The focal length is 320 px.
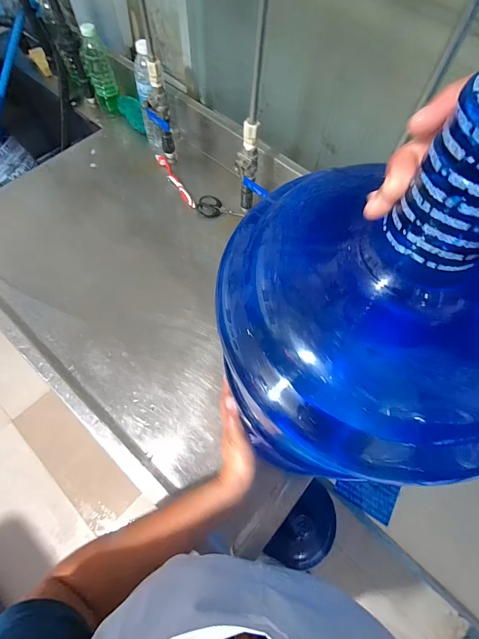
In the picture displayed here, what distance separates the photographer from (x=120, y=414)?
1.737 ft

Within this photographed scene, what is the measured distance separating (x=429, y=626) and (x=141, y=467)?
1.31 metres

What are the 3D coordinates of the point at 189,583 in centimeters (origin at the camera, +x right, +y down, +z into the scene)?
(-4.1, 21.3, 25.6)

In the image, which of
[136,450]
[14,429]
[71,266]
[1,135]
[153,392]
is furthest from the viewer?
[14,429]

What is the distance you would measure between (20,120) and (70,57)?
489 mm

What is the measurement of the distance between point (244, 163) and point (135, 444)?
53.3cm

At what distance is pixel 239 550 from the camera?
0.46 metres

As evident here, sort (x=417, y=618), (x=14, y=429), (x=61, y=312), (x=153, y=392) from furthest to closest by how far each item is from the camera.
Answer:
(x=14, y=429), (x=417, y=618), (x=61, y=312), (x=153, y=392)

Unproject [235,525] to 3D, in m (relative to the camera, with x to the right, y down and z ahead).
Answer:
(-0.006, 0.302, 0.467)

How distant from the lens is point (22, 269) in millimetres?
662

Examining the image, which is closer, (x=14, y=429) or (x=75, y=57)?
(x=75, y=57)

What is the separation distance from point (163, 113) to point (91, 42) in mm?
280

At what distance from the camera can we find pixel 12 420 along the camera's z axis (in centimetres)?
133.0

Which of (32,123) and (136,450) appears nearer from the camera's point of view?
(136,450)

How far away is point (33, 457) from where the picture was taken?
134.8 cm

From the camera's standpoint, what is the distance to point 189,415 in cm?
54.7

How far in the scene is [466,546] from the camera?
0.68 metres

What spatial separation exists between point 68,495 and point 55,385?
3.474ft

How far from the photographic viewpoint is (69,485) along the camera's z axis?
1.32 metres

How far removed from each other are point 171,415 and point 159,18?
956 mm

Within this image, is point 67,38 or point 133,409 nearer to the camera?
point 133,409

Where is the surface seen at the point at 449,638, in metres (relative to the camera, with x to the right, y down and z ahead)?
(0.726, 1.103, 1.097)

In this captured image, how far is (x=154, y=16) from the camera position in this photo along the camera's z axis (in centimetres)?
79.0
